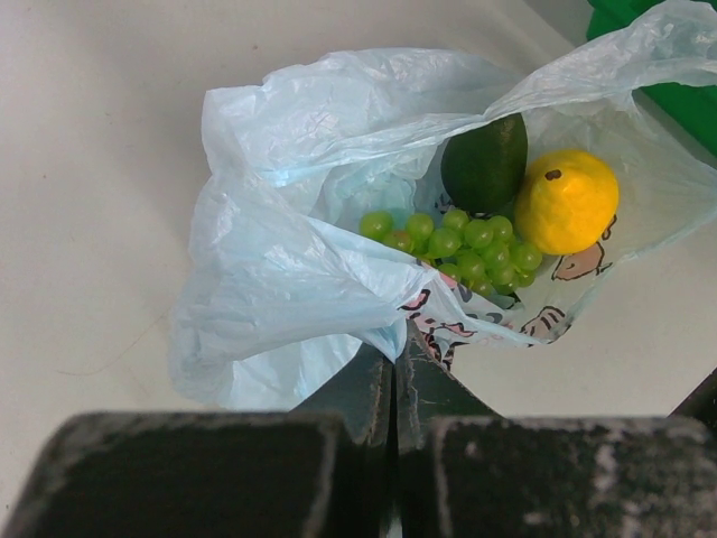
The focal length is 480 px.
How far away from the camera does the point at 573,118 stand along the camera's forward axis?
0.348 meters

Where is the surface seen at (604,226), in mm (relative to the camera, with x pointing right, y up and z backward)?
(174, 30, -325)

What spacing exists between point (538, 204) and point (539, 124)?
0.254 ft

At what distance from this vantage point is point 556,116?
34.7 centimetres

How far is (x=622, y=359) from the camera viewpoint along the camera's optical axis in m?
0.336

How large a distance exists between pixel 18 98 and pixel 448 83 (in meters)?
0.417

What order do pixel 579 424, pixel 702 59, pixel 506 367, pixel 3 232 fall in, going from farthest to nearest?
1. pixel 3 232
2. pixel 506 367
3. pixel 702 59
4. pixel 579 424

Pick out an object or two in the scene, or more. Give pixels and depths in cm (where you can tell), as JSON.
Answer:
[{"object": "yellow fruit", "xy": [565, 202], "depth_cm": 29.4}, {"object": "grapes", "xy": [463, 244], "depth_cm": 31.1}, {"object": "dark green fruit", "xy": [484, 163], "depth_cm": 30.7}, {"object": "bag", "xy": [282, 259]}]

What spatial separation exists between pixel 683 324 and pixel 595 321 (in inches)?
2.56

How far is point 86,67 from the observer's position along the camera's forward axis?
0.472 m

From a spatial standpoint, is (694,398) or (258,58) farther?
(258,58)

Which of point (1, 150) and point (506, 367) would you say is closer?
point (506, 367)

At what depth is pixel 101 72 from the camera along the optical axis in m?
0.468

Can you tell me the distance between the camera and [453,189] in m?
0.336

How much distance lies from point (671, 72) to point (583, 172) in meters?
0.084

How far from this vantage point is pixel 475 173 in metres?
0.314

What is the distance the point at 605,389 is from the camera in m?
0.333

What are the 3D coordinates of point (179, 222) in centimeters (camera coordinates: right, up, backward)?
(-14.7, 3.9, -41.6)
